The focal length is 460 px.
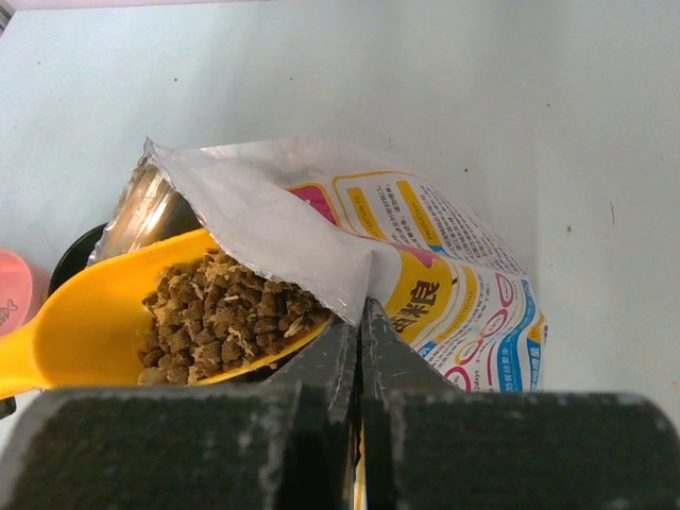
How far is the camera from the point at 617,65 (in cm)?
49.7

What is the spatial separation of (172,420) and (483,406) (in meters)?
0.023

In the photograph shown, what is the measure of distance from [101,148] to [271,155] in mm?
504

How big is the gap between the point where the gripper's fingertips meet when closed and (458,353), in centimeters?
6.3

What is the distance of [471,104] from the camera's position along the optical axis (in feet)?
1.683

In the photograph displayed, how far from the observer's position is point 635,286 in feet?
1.308

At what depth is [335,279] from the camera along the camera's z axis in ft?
0.416

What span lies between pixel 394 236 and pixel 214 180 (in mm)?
70

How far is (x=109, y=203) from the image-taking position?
0.555m

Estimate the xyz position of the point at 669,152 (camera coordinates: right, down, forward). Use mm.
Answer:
(334, -104, 443)

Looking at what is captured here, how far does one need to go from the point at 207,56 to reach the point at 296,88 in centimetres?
15.0

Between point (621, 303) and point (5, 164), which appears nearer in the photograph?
point (621, 303)

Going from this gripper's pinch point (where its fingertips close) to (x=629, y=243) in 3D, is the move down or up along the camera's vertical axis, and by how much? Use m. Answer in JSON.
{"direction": "up", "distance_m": 0.028}

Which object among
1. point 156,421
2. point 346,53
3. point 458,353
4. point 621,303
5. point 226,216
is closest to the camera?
point 156,421

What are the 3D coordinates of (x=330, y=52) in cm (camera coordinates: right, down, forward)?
(-1.1, -26.0, 58.7)

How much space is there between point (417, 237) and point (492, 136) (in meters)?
0.357

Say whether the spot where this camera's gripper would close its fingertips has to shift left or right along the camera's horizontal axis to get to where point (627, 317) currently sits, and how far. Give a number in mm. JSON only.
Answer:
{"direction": "right", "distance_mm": 248}

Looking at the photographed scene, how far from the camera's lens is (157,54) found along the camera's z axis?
2.124ft

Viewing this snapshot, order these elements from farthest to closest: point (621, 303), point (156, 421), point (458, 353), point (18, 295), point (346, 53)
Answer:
point (346, 53)
point (18, 295)
point (621, 303)
point (458, 353)
point (156, 421)

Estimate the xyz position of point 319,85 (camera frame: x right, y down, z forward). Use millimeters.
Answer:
(-25, -210, 567)

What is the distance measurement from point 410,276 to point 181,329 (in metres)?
0.093

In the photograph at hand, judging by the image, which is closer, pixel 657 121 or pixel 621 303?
pixel 621 303

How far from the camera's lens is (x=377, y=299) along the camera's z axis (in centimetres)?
13.8

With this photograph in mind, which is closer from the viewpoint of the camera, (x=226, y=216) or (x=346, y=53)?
(x=226, y=216)

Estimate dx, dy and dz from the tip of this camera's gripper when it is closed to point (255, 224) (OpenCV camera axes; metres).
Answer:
(-0.033, -0.027, -0.007)

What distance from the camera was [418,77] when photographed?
544 mm

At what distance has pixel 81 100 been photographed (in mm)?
639
